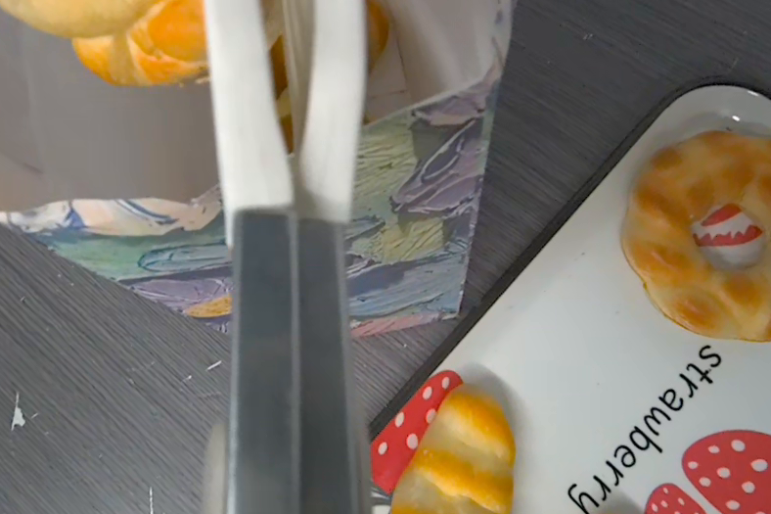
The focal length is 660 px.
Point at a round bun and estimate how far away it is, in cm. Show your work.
Position in the image: (745, 180)
Edges: (720, 337), (752, 136)
Apparent size = √((752 − 720)² + (337 − 136)²) = 204 px
Real size ≈ 10.3 cm
Distance from the camera = focal length × real size / apparent size = 660 × 10.3 / 204 = 33.3 cm
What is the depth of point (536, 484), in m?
0.347
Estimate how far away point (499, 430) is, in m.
0.334
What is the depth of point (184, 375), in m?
0.397
